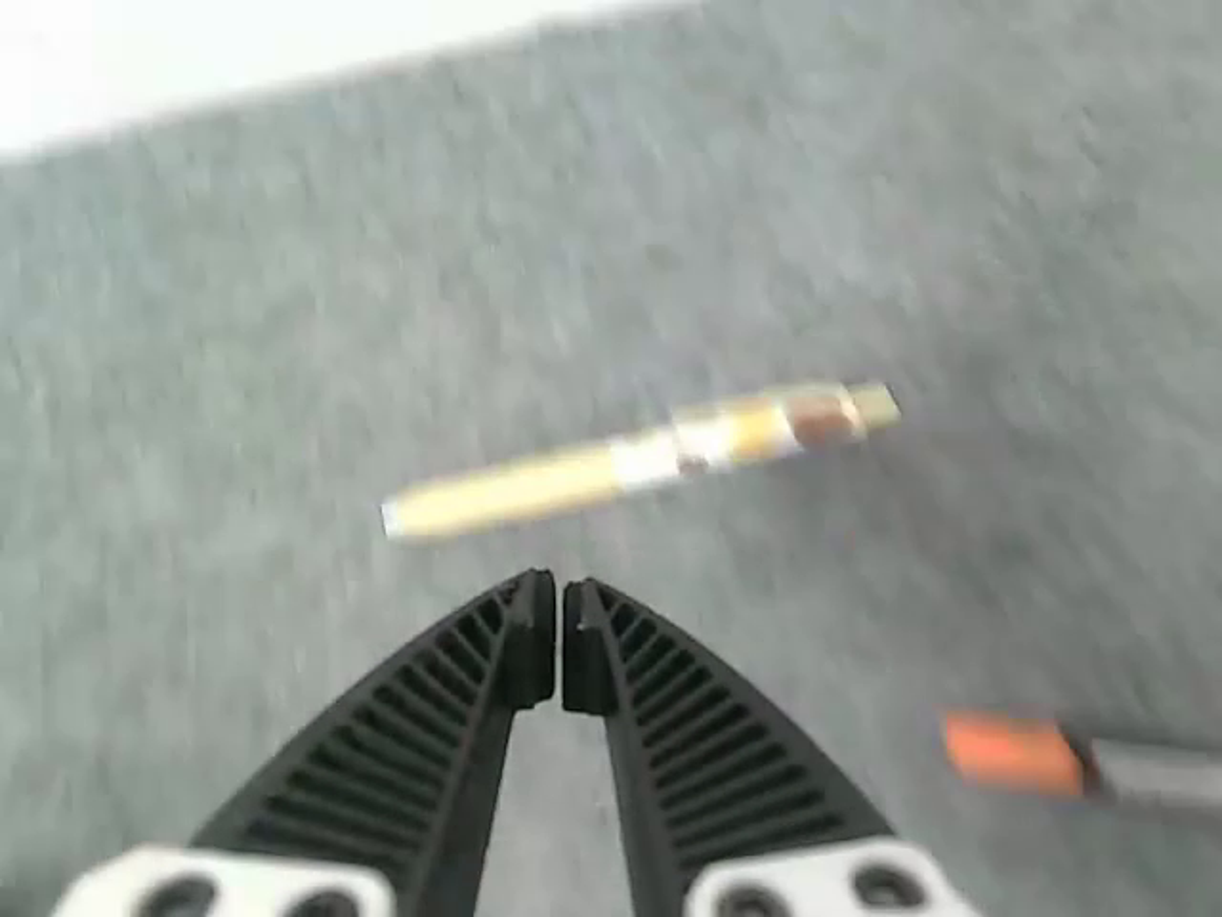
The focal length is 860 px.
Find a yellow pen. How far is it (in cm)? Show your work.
Location: (631, 461)
Edge pixels: (382, 521), (891, 394)
Size in the image = sqrt((891 - 382)^2 + (521 - 394)^2) = 525 px
Real size: about 15.5 cm
Depth = focal length * real size / size in the image = 860 * 15.5 / 525 = 25.4 cm
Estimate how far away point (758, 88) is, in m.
0.295
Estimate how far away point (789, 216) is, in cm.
27.6
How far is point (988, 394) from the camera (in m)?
0.245
